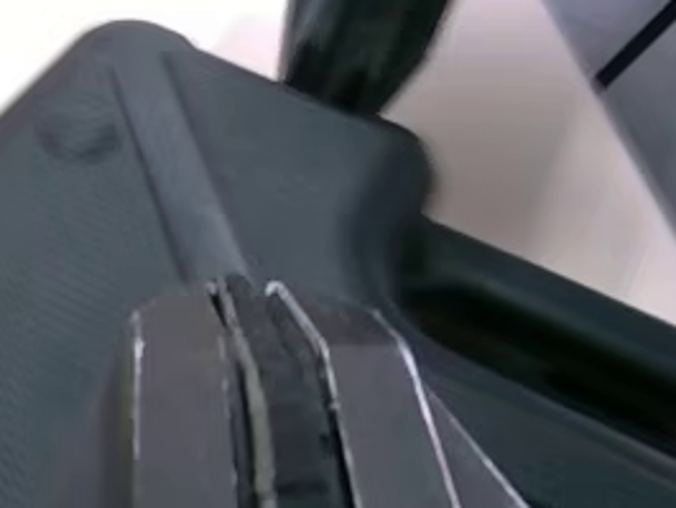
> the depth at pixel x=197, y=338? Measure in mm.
~75 mm
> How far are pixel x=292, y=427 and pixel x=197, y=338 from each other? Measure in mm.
~12 mm
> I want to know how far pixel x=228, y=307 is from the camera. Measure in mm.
~82 mm
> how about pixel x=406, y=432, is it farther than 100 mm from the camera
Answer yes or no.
no
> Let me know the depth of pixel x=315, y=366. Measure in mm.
~74 mm
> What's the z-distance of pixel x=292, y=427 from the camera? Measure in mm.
~68 mm
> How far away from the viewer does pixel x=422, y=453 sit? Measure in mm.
~68 mm
